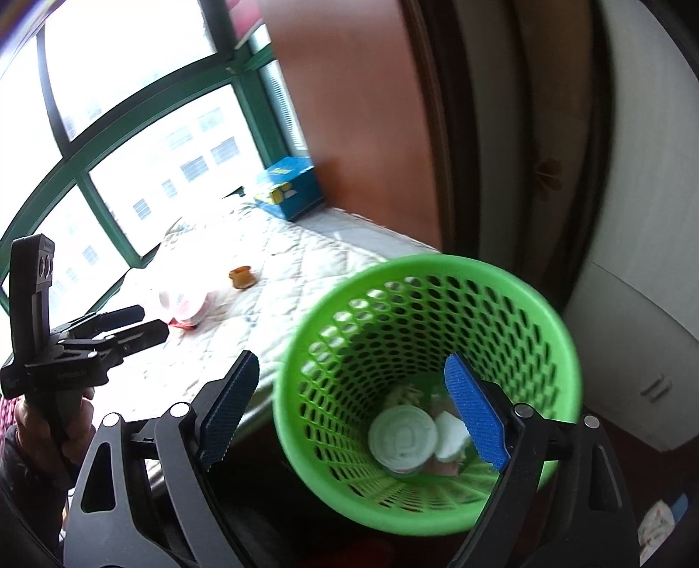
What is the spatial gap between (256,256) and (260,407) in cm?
30.7

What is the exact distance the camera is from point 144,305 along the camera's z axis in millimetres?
522

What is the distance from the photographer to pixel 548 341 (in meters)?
0.198

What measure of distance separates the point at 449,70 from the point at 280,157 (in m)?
0.785

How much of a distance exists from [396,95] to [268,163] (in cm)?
74.4

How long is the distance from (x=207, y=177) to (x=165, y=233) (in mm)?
242

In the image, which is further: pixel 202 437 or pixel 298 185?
pixel 298 185

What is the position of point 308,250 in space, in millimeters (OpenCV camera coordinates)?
(-75, -55, 462)

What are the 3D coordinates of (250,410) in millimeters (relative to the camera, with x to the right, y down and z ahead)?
(-120, 151, 276)

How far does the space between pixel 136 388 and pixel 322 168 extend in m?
0.544

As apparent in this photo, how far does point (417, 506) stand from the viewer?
0.156 m

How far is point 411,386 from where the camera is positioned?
1.352 ft

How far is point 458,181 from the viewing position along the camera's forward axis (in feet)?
1.000

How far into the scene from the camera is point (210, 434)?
6.5 cm

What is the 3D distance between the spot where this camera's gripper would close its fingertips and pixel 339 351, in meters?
0.188

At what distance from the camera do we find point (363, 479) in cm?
21.3

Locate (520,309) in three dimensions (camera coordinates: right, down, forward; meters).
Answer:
(0.173, 0.028, 0.238)

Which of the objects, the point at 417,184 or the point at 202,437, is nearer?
the point at 202,437

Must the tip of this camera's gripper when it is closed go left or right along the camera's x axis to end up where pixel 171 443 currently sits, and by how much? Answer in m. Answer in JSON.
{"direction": "left", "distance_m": 0.052}

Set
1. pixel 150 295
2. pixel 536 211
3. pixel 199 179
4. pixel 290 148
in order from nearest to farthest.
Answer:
pixel 536 211, pixel 150 295, pixel 199 179, pixel 290 148

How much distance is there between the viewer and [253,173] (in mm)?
888

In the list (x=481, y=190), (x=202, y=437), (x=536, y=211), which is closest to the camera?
(x=202, y=437)

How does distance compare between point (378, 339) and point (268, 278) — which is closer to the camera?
point (378, 339)

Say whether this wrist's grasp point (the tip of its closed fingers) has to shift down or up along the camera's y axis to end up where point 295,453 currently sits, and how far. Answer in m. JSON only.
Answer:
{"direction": "down", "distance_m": 0.096}

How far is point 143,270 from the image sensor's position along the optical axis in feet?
2.168

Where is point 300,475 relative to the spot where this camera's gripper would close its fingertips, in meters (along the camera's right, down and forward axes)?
(-0.040, 0.108, 0.032)

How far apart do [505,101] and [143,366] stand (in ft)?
2.580
